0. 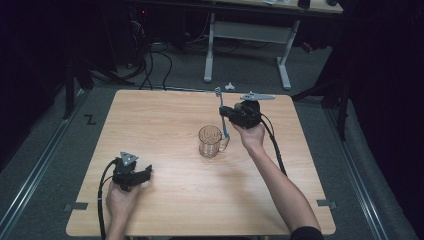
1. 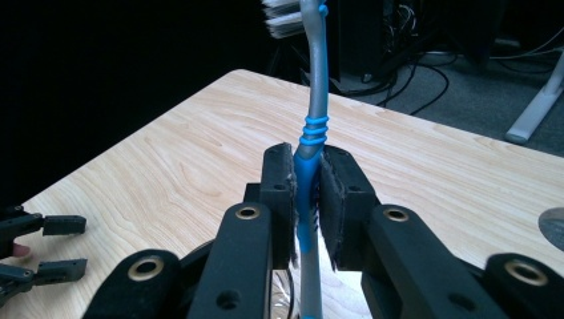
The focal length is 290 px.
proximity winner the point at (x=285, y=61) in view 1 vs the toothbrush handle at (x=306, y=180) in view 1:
The toothbrush handle at (x=306, y=180) in view 1.
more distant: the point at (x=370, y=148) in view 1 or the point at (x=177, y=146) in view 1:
The point at (x=177, y=146) in view 1.
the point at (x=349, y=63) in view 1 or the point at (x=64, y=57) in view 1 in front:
The point at (x=64, y=57) in view 1.
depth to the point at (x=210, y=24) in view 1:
0.869 metres.
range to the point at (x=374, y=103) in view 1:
1.543 metres.
